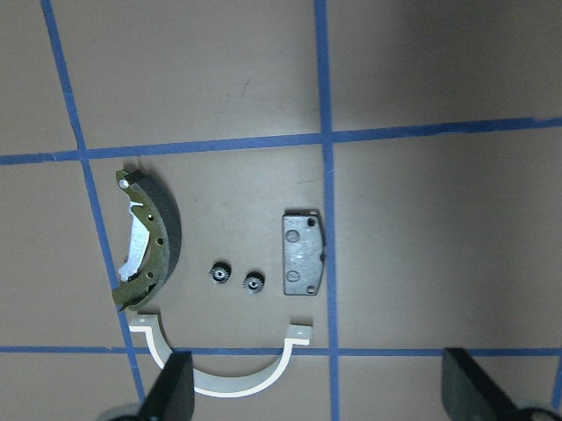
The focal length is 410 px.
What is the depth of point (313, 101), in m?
0.363
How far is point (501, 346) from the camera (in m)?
0.427
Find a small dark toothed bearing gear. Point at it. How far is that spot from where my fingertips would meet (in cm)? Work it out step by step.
Where the fingertips would meet: pixel (314, 357), depth ≈ 16.0 cm
Small dark toothed bearing gear: pixel (219, 272), depth ≈ 42.8 cm
Forward = object depth − fingertip depth = 42.8 − 16.0 = 26.8 cm
Right of the fingertips ≈ -7.9 cm
Down from the fingertips ≈ 0.6 cm
Total distance = √(forward² + right² + down²) = √(26.8² + (-7.9)² + 0.6²) = 27.9 cm
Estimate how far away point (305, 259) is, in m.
0.407
